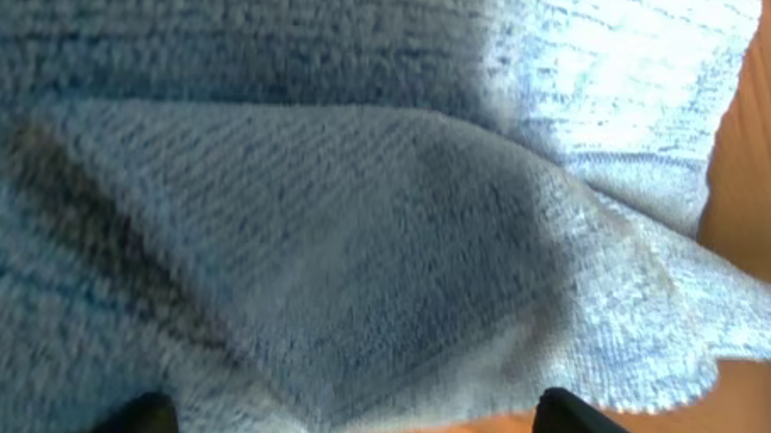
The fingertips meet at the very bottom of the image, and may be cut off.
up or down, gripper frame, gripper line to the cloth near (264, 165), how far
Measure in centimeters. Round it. Offset is 4 cm up.
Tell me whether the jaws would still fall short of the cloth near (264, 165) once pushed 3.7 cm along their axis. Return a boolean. False
